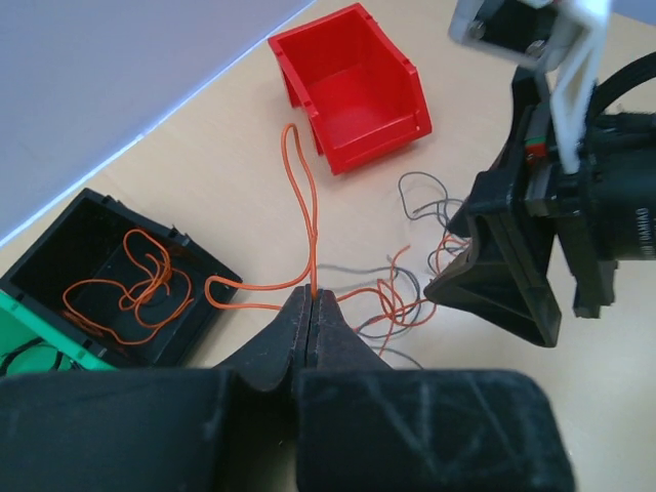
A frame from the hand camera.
Nearer to camera: the spot at (211, 285), or the spot at (634, 221)? The spot at (634, 221) is in front.
What distance is the spot at (571, 138) from the camera at? I'd say 14.1 centimeters.
Of the spot at (49, 41) and the spot at (487, 48), is the latter farther from the camera? (yes/no) no
Between the spot at (211, 285) and the spot at (634, 221), how far is it? 31.5 centimeters
Work out how far the spot at (584, 218) is from the spot at (571, 138). I'd say 2.9 centimeters.
Tell me the distance between the spot at (49, 41) and the spot at (629, 209). The distance is about 51.1 centimeters.
What is the depth value of the spot at (629, 209)? I'd estimate 14.6 centimeters.
Distance of the spot at (584, 218) from the lens? That's 14.2 centimeters.
